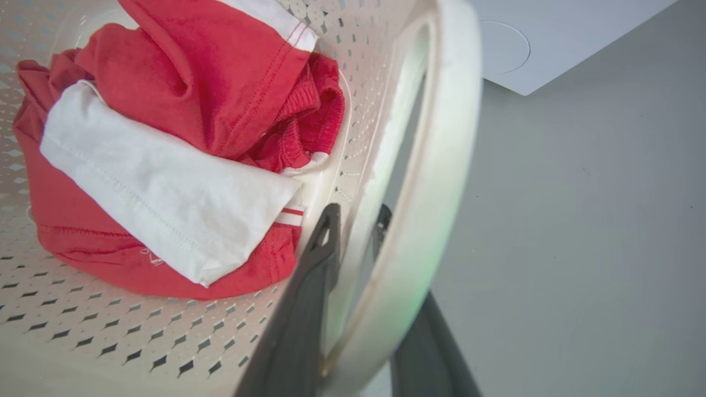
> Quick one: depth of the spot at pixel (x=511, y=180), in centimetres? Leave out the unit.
44.6
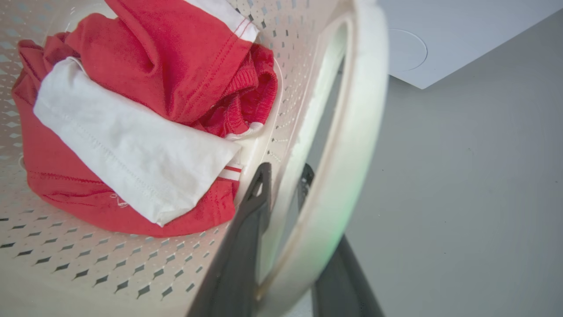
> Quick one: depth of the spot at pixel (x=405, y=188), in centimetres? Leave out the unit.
43.5
